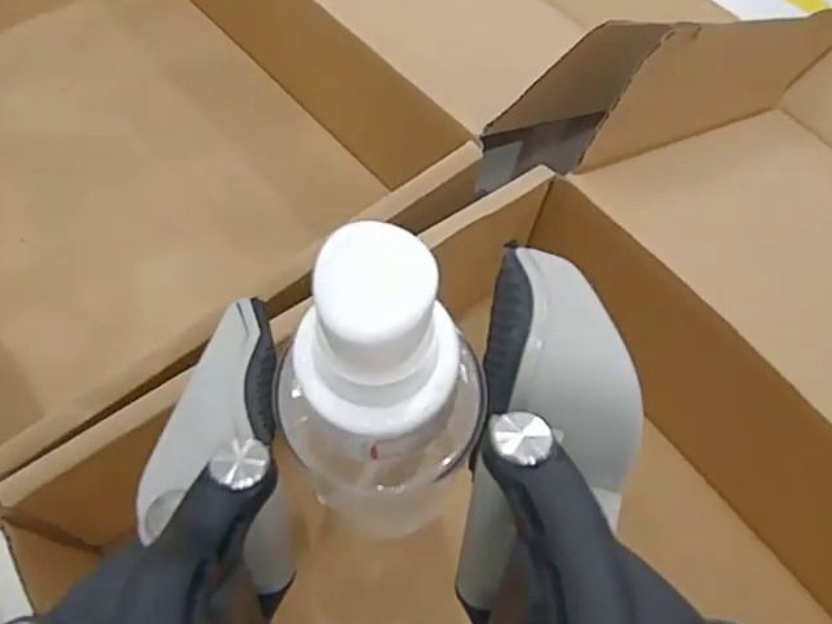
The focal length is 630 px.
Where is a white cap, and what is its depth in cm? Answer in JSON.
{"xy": [362, 340], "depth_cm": 8.4}
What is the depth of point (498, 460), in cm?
8.7
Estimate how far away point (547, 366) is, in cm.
10.1
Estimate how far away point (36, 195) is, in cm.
29.5
